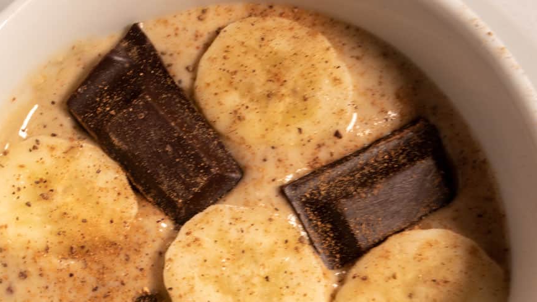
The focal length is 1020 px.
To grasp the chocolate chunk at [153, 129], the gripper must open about 17 mm.
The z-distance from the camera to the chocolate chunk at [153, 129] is 178 mm.
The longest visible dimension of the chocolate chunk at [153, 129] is 31 mm.
